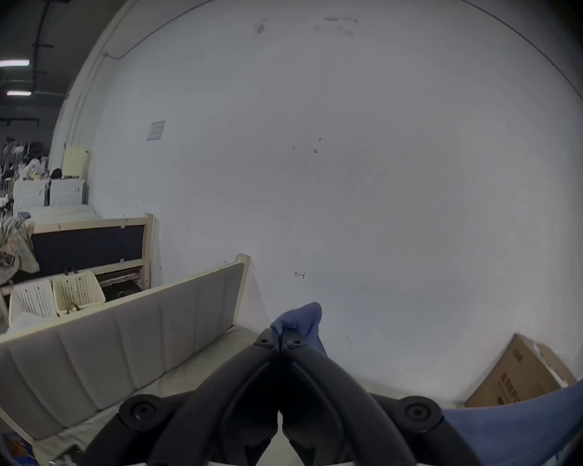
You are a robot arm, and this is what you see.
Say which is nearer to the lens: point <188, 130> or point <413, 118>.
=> point <413, 118>
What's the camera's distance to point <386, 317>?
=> 0.752 m
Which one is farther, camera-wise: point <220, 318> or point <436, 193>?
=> point <220, 318>
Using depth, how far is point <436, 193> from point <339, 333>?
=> 0.736 m
